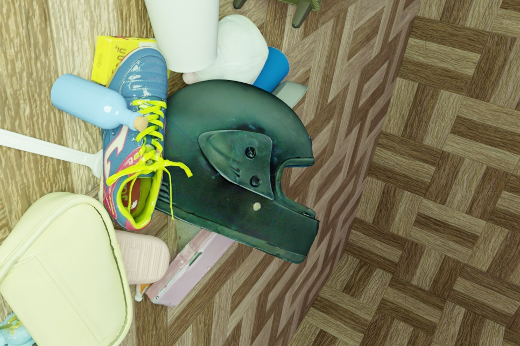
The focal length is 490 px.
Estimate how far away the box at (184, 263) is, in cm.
98.5
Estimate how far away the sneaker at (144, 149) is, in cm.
64.6
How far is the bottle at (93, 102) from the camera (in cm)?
59.3
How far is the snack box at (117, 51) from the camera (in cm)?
70.1
